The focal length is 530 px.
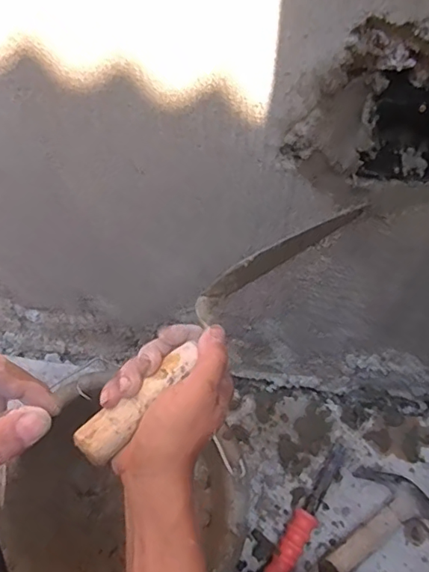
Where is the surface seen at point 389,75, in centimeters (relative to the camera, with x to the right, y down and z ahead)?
(12.8, -15.4, 39.4)

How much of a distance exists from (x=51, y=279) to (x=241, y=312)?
237 millimetres

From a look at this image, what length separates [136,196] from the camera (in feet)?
1.652

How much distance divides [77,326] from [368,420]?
1.382 ft

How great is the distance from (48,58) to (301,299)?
13.63 inches

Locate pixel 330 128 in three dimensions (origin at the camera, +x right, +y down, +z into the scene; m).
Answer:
(0.090, -0.122, 0.415)

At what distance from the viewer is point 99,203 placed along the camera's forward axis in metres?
0.518

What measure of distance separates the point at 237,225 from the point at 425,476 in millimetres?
437

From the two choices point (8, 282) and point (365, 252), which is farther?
point (8, 282)

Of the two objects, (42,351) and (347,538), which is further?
(42,351)

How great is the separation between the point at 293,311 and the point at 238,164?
0.217 m

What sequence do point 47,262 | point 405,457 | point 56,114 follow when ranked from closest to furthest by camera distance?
1. point 56,114
2. point 47,262
3. point 405,457

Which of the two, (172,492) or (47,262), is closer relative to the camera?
(172,492)

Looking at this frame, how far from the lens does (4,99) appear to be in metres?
0.436

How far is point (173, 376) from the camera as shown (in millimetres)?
393

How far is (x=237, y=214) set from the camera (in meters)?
0.506

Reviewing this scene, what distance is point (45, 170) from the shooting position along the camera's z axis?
0.495 meters

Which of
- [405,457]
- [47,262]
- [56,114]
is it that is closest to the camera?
[56,114]

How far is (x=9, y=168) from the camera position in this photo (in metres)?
0.502

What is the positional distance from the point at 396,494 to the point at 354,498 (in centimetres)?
5.2

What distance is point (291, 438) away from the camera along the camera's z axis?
703 mm

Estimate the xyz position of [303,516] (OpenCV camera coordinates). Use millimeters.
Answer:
(110, 285, 640)

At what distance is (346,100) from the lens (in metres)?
0.400
